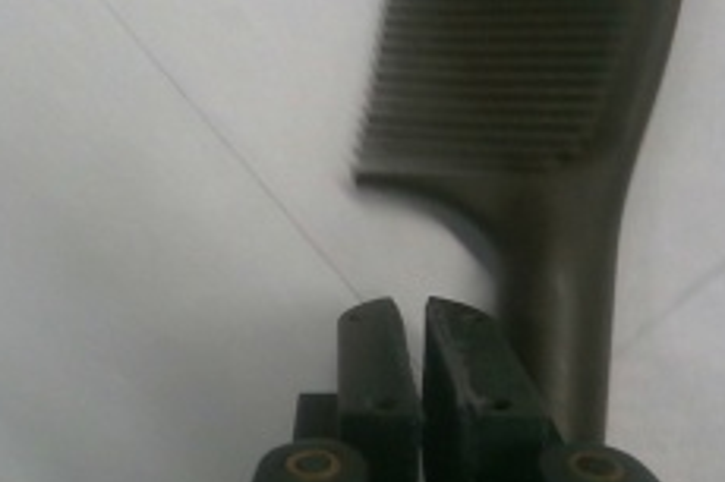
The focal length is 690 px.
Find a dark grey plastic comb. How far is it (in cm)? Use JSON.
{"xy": [527, 29], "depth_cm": 12.1}
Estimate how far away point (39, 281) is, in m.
0.13
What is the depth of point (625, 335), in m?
0.12
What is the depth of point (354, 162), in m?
0.13
